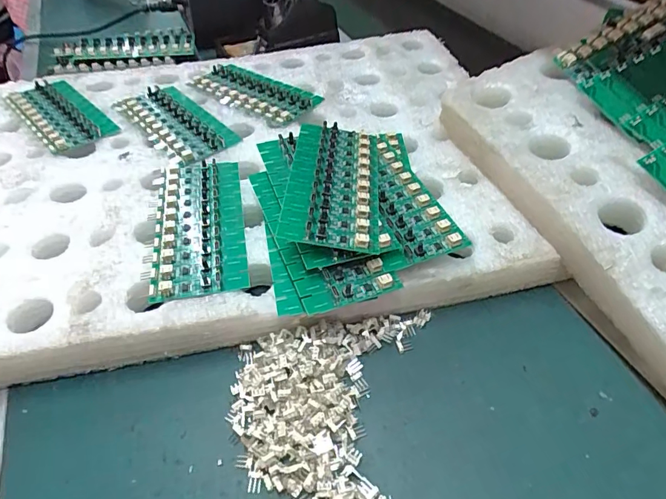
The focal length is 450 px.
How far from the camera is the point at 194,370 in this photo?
28.8 centimetres

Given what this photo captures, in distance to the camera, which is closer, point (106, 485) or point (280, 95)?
point (106, 485)

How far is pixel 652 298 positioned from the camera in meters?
0.253

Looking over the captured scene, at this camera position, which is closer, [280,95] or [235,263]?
[235,263]

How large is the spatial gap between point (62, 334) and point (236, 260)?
0.111 meters

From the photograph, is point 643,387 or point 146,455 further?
point 643,387

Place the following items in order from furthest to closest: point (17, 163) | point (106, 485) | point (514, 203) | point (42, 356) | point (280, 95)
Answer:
1. point (280, 95)
2. point (17, 163)
3. point (514, 203)
4. point (42, 356)
5. point (106, 485)

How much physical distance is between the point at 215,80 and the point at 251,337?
0.314 metres

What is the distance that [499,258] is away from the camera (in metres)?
0.304

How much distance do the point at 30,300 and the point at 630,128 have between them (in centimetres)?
41.1

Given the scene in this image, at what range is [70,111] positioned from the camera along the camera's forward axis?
0.434m

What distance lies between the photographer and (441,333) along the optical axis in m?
0.303

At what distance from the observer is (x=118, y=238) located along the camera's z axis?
32.3 centimetres

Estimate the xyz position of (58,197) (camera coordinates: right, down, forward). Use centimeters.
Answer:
(-21.9, -4.2, 36.0)

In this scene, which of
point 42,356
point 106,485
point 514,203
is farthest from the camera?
point 514,203

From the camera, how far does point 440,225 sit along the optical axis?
304 mm

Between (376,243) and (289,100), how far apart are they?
235 mm

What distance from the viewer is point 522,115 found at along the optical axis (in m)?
0.348

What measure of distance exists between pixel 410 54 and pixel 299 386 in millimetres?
407

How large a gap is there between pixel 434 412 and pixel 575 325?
119mm

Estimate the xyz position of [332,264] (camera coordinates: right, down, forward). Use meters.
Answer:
(0.000, 0.009, 0.279)

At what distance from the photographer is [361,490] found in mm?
234

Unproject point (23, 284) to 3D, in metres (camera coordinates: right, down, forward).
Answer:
(-0.202, 0.023, 0.294)
